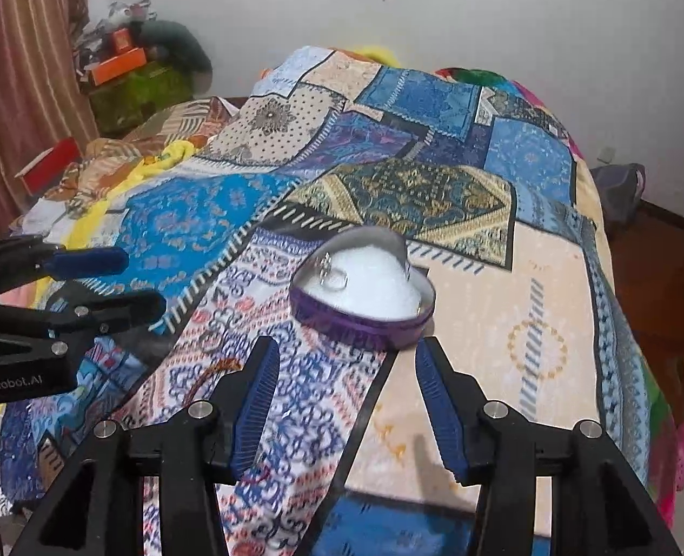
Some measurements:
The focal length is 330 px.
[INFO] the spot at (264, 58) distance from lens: 1382 mm
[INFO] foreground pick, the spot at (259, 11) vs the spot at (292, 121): the spot at (292, 121)
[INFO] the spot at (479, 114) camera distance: 640 mm
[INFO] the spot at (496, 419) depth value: 72 mm
